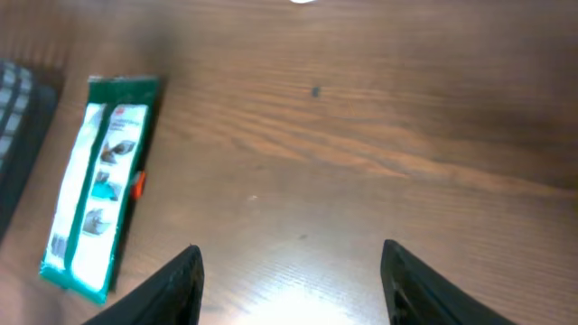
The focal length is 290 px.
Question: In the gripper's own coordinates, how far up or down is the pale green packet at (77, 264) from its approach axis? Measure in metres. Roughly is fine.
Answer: down: 0.21 metres

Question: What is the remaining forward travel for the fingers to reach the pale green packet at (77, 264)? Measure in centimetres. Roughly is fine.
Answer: 22 centimetres

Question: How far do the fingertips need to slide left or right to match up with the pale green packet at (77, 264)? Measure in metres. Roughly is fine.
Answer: left: 0.28 metres

